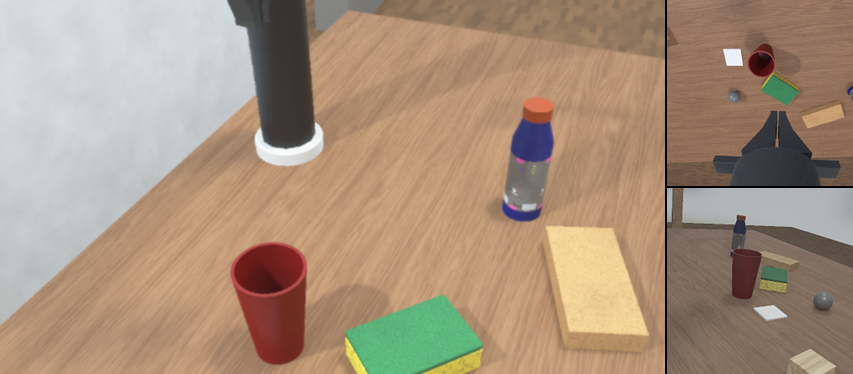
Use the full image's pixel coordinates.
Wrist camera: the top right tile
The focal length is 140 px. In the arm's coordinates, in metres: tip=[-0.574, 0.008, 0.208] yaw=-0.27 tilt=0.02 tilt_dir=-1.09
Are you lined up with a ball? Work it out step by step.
Ball: at (734, 96)
Going straight down, the gripper lands at: (779, 45)
Offset right in the picture ≈ -0.142 m
Offset up in the picture ≈ -0.157 m
Picture right, in the arm's axes = (cos(yaw), sin(yaw)) = (cos(-0.27), sin(-0.27)) = (0.964, -0.267)
Picture up, in the arm's axes = (-sin(yaw), cos(yaw)) = (0.267, 0.964)
Move = offset right × picture right + offset up × picture up = -0.142 × (0.964, -0.267) + (-0.157) × (0.267, 0.964) = (-0.179, -0.113) m
Target = tip + move = (-0.574, 0.008) + (-0.179, -0.113) = (-0.753, -0.105) m
Distance to move = √((-0.179)² + (-0.113)²) = 0.212 m
Lined up (within 0.02 m)? 0.212 ≥ 0.02, so no
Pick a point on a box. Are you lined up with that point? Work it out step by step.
Box: at (823, 114)
Going straight down, the gripper lands at: (779, 45)
Offset right in the picture ≈ 0.168 m
Offset up in the picture ≈ -0.233 m
Picture right, in the arm's axes = (cos(yaw), sin(yaw)) = (cos(-0.27), sin(-0.27)) = (0.964, -0.267)
Picture up, in the arm's axes = (-sin(yaw), cos(yaw)) = (0.267, 0.964)
Move = offset right × picture right + offset up × picture up = 0.168 × (0.964, -0.267) + (-0.233) × (0.267, 0.964) = (0.100, -0.269) m
Target = tip + move = (-0.574, 0.008) + (0.100, -0.269) = (-0.474, -0.261) m
Distance to move = √(0.100² + (-0.269)²) = 0.287 m
Lined up (within 0.02 m)? 0.287 ≥ 0.02, so no
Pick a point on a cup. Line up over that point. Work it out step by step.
Cup: at (761, 61)
Going straight down, the gripper lands at: (779, 45)
Offset right in the picture ≈ -0.049 m
Offset up in the picture ≈ -0.040 m
Picture right, in the arm's axes = (cos(yaw), sin(yaw)) = (cos(-0.27), sin(-0.27)) = (0.964, -0.267)
Picture up, in the arm's axes = (-sin(yaw), cos(yaw)) = (0.267, 0.964)
Move = offset right × picture right + offset up × picture up = -0.049 × (0.964, -0.267) + (-0.040) × (0.267, 0.964) = (-0.058, -0.025) m
Target = tip + move = (-0.574, 0.008) + (-0.058, -0.025) = (-0.632, -0.017) m
Distance to move = √((-0.058)² + (-0.025)²) = 0.063 m
Already lined up (within 0.02 m)? 0.063 ≥ 0.02, so no
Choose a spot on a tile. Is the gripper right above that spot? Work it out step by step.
Tile: at (733, 57)
Going straight down, the gripper lands at: (779, 45)
Offset right in the picture ≈ -0.137 m
Offset up in the picture ≈ -0.037 m
Picture right, in the arm's axes = (cos(yaw), sin(yaw)) = (cos(-0.27), sin(-0.27)) = (0.964, -0.267)
Picture up, in the arm's axes = (-sin(yaw), cos(yaw)) = (0.267, 0.964)
Move = offset right × picture right + offset up × picture up = -0.137 × (0.964, -0.267) + (-0.037) × (0.267, 0.964) = (-0.142, 0.001) m
Target = tip + move = (-0.574, 0.008) + (-0.142, 0.001) = (-0.716, 0.009) m
Distance to move = √((-0.142)² + 0.001²) = 0.142 m
Lined up (within 0.02 m)? 0.142 ≥ 0.02, so no
